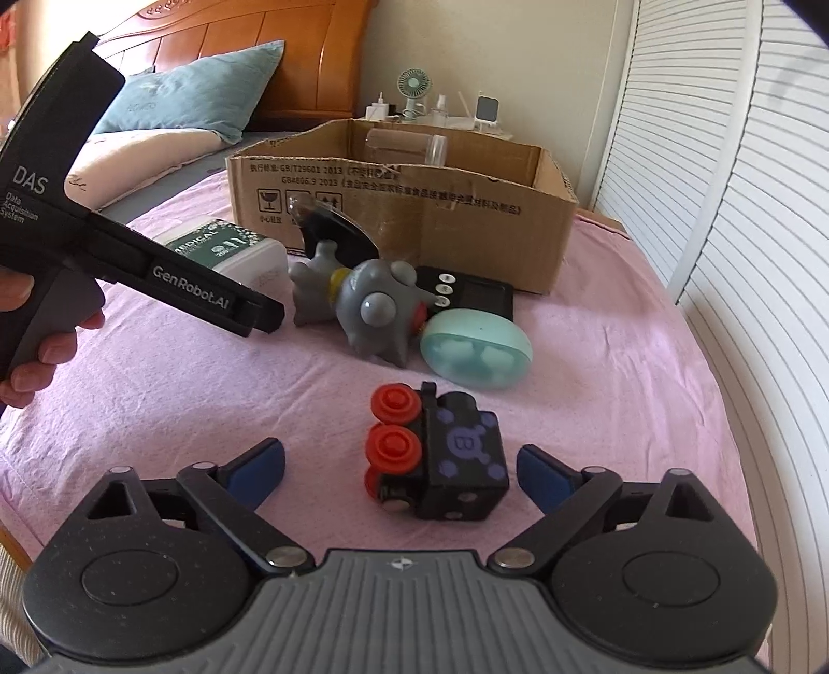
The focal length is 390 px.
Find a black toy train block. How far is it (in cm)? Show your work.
Location: (433, 452)
Endpoints: (365, 448), (503, 453)
Size in the image = sqrt((503 - 365)^2 + (453 - 448)^2) = 138 px
Actual size: about 4.5 cm
Depth = focal length * actual size / size in the image = 390 * 4.5 / 138 = 12.7 cm
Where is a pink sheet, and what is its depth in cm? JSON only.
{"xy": [159, 392], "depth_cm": 17.3}
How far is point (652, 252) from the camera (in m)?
0.715
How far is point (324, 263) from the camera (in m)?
0.204
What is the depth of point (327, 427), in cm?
16.8
